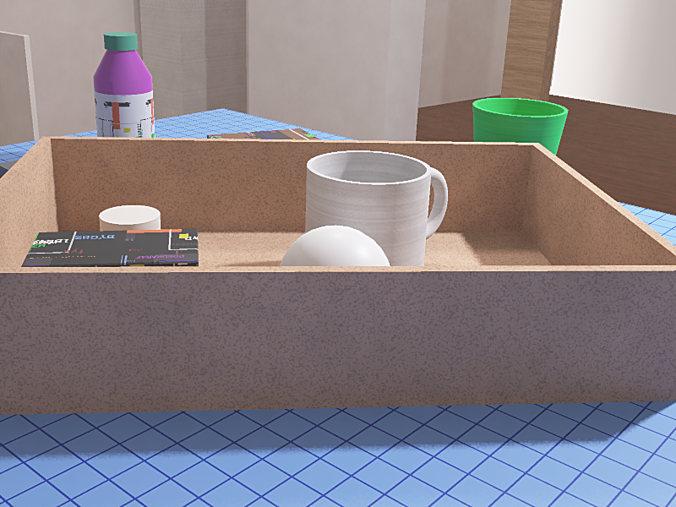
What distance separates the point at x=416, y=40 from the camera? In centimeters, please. about 246.9 cm
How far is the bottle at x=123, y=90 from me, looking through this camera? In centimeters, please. about 75.4 cm
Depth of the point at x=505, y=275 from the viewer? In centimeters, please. about 39.4 cm
